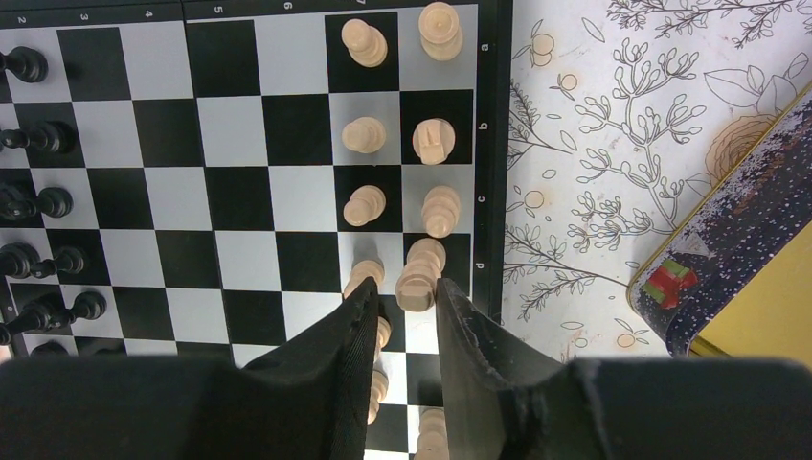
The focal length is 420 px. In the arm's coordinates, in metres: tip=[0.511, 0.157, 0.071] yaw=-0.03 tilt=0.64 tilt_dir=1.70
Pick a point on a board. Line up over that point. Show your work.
Board: at (207, 91)
Where the gripper would land: (407, 285)
Gap right in the image ≈ -0.098 m
Gap up in the image ≈ 0.073 m
Image right, in the arm's axes = (cos(yaw), sin(yaw)) = (cos(-0.03), sin(-0.03)) = (1.000, -0.030)
Image up, in the arm's axes = (-sin(yaw), cos(yaw)) = (0.030, 1.000)
Move = gap right × image right + gap up × image up = -0.098 × (1.000, -0.030) + 0.073 × (0.030, 1.000) = (-0.096, 0.076) m
Target = tip + move = (0.511, 0.157) + (-0.096, 0.076) = (0.415, 0.233) m
Length of the move = √((-0.096)² + 0.076²) = 0.122 m
Lined up to begin with (within 0.02 m)? 0.122 ≥ 0.02, so no
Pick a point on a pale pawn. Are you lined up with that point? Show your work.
Pale pawn: at (365, 131)
Where the gripper would land: (407, 285)
Gap right in the image ≈ -0.019 m
Gap up in the image ≈ 0.054 m
Image right, in the arm's axes = (cos(yaw), sin(yaw)) = (cos(-0.03), sin(-0.03)) = (1.000, -0.030)
Image up, in the arm's axes = (-sin(yaw), cos(yaw)) = (0.030, 1.000)
Move = gap right × image right + gap up × image up = -0.019 × (1.000, -0.030) + 0.054 × (0.030, 1.000) = (-0.017, 0.055) m
Target = tip + move = (0.511, 0.157) + (-0.017, 0.055) = (0.494, 0.212) m
Length of the move = √((-0.017)² + 0.055²) = 0.058 m
Lined up (within 0.02 m)? 0.058 ≥ 0.02, so no
